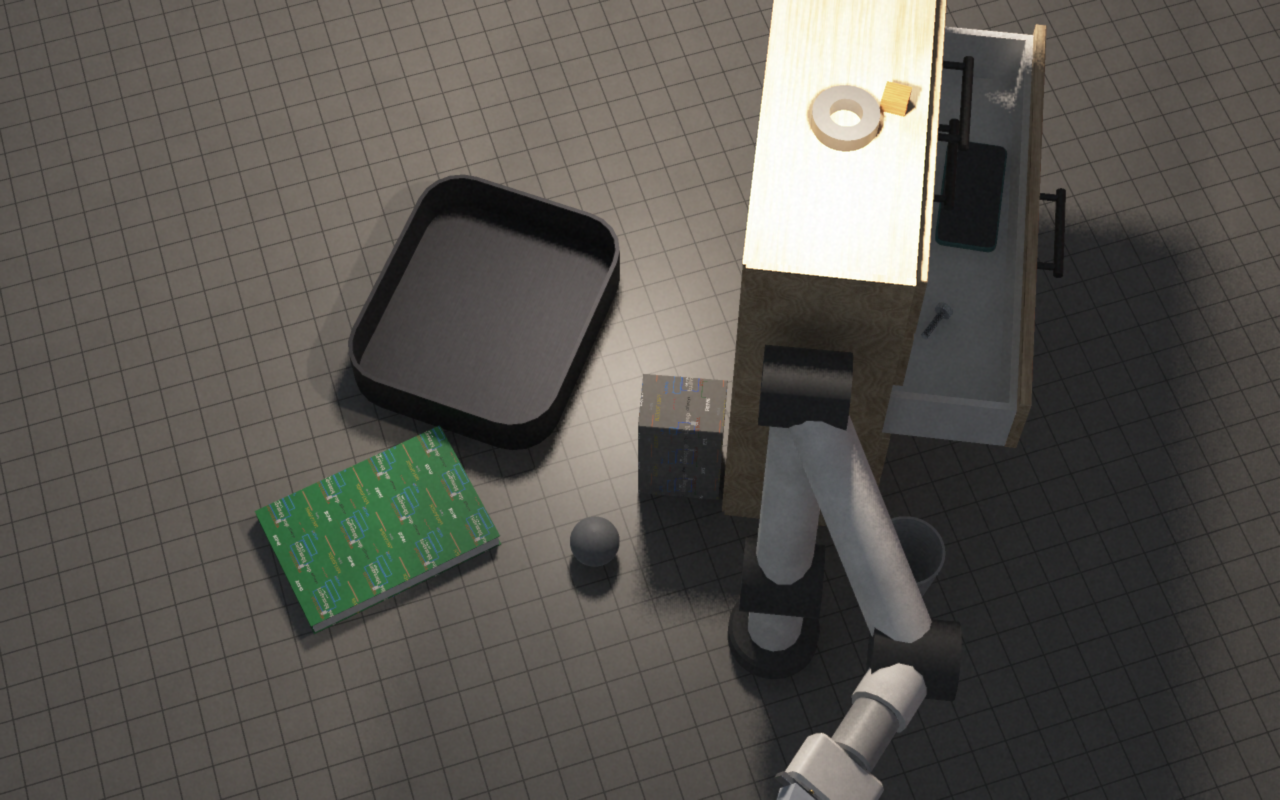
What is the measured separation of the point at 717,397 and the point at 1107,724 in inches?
22.00

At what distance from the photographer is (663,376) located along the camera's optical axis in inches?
89.38

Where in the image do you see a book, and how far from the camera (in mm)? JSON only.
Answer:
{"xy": [377, 529], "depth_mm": 2344}

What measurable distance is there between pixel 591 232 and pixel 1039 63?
580 millimetres

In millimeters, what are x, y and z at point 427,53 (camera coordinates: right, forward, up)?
(-277, 2689, 452)

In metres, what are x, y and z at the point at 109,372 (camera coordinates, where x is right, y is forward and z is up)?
(-0.635, 2.467, 0.033)

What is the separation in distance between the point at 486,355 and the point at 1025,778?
79.8cm

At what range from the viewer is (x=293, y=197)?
258.4 centimetres

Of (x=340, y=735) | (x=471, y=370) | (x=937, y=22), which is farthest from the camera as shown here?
(x=471, y=370)

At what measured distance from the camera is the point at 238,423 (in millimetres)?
2435

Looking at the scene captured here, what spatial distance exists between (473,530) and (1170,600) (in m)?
0.793

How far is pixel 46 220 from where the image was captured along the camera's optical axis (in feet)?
8.424

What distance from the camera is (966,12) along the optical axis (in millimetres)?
2721

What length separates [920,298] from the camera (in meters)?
1.931

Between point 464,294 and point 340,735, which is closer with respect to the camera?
point 340,735

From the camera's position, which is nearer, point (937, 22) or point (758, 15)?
point (937, 22)

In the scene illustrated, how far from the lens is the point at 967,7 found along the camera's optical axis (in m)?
2.725

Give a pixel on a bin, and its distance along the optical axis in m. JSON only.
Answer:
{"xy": [486, 311], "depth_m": 2.503}

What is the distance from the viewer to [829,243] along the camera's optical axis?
191.2 centimetres
